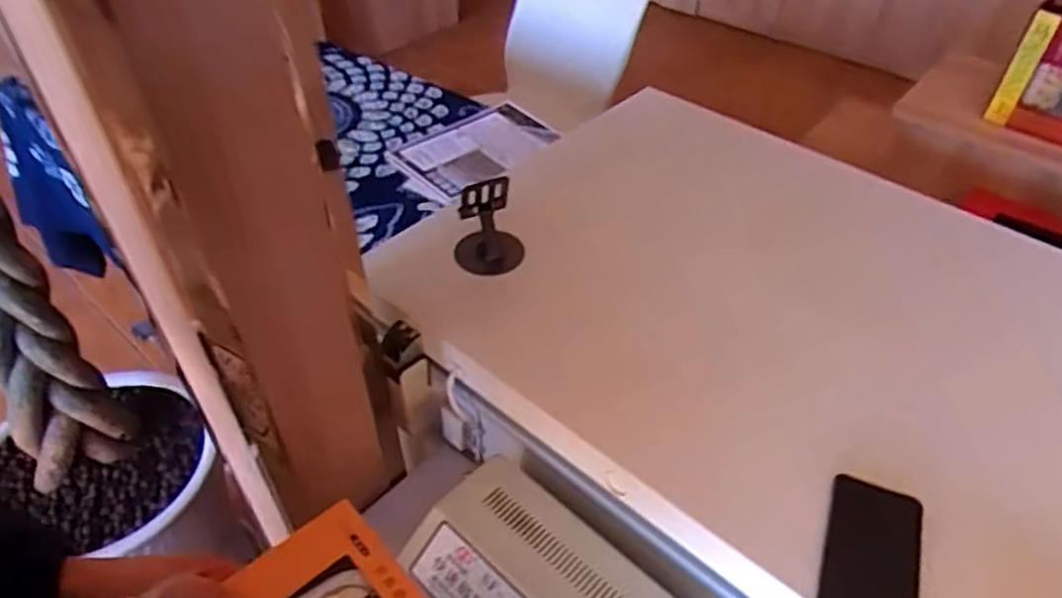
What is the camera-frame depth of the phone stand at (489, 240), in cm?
84.8
